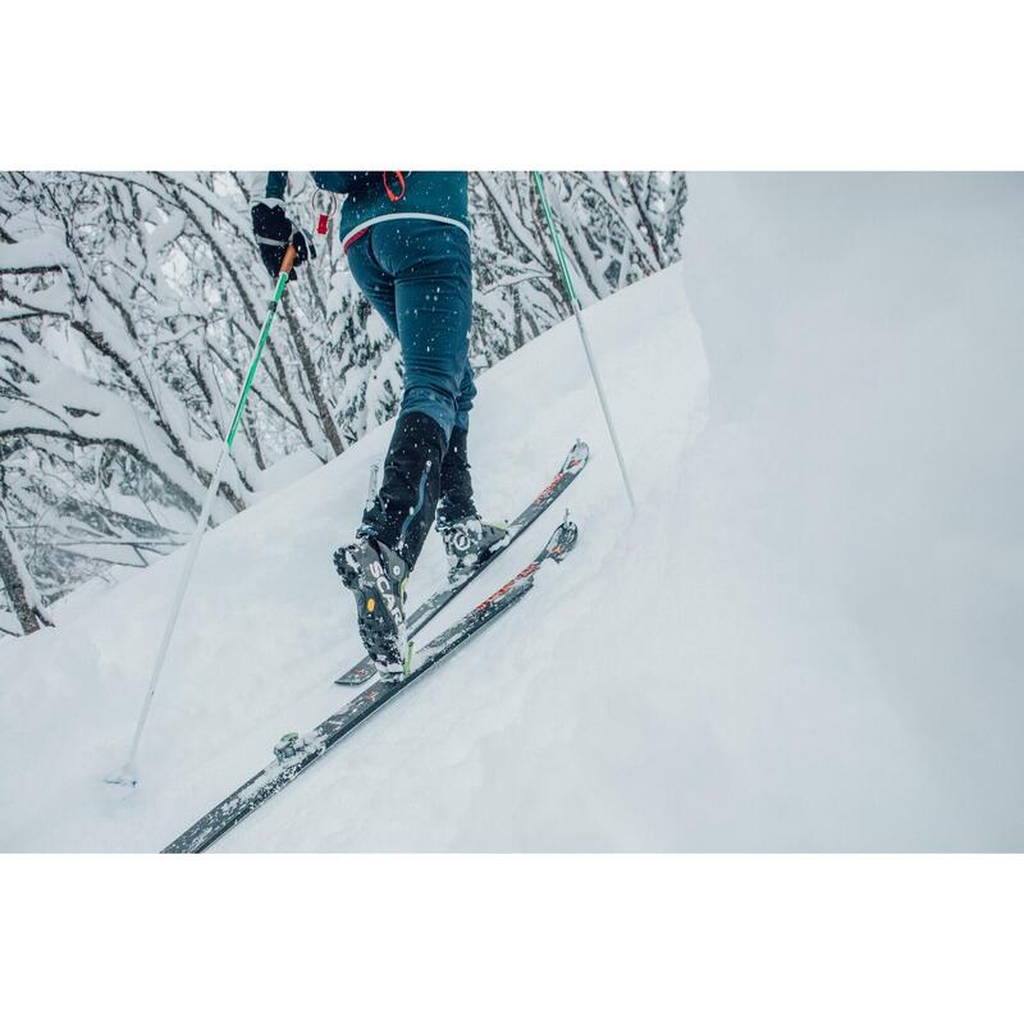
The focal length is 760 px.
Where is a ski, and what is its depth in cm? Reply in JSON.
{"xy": [362, 705], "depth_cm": 153.0}
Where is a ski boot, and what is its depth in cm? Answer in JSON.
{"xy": [378, 600], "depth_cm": 136.7}
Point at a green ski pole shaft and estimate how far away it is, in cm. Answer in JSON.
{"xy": [199, 534], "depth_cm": 170.5}
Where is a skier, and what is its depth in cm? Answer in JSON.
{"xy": [435, 393], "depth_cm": 154.8}
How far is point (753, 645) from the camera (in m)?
1.01
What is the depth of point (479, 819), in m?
0.96
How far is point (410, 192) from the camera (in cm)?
155.7
